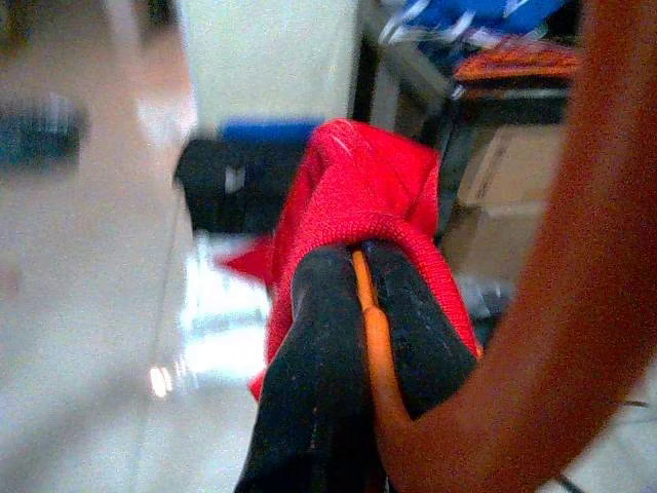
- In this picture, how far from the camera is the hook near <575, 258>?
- 5.0 cm
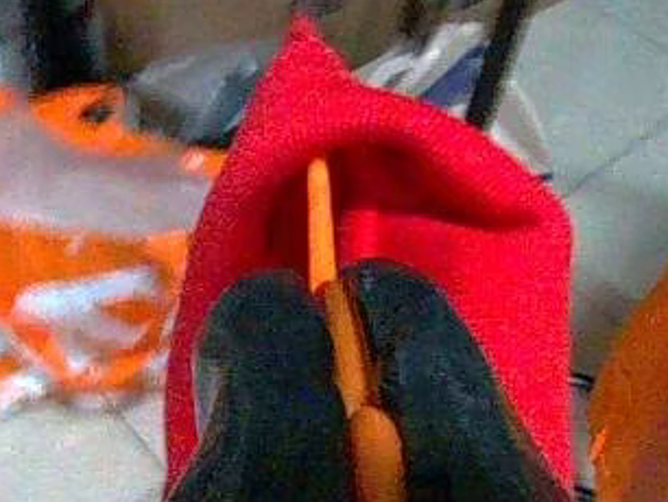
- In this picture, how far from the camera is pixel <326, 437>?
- 6.6 cm
